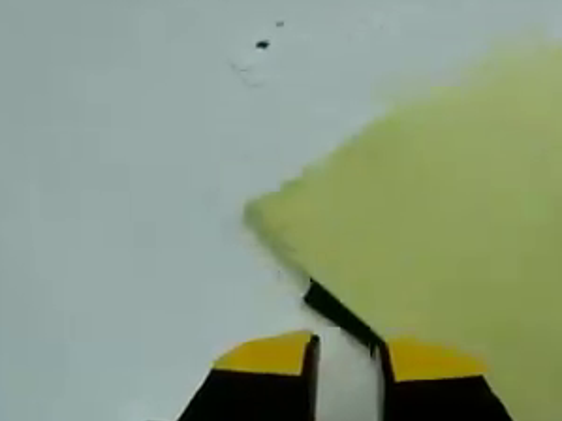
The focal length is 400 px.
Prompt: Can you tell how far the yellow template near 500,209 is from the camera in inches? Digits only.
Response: 7.9

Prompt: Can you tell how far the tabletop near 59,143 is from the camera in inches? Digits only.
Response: 8.8

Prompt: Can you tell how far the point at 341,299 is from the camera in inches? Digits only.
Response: 6.9

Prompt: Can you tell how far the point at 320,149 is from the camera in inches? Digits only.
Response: 8.9

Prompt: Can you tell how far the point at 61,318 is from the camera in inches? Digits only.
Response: 6.5

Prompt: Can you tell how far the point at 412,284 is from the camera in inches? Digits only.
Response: 7.0

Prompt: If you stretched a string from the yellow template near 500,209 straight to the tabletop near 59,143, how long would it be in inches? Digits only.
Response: 10.6

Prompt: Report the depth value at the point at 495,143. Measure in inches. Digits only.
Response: 9.1

